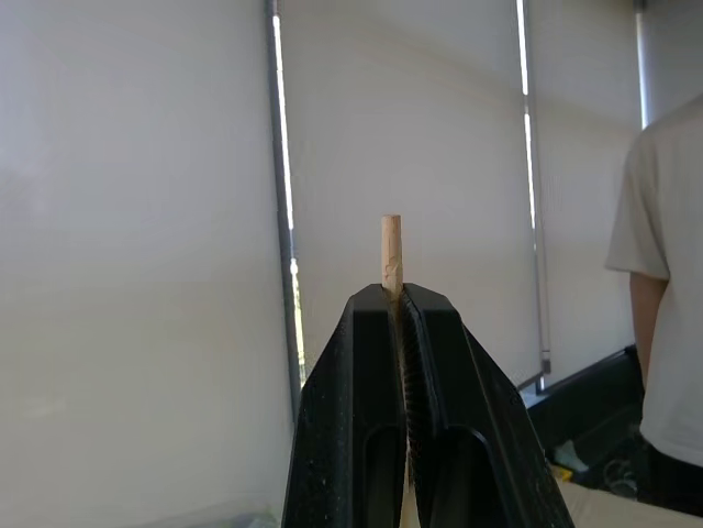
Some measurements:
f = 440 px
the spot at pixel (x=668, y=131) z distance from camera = 84 cm
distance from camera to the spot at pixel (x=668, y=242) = 84 cm
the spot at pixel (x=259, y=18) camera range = 90 cm
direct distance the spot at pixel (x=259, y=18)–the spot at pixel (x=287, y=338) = 68 cm
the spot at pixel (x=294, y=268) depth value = 97 cm
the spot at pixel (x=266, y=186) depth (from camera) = 92 cm
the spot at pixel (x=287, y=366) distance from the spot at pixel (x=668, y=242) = 82 cm
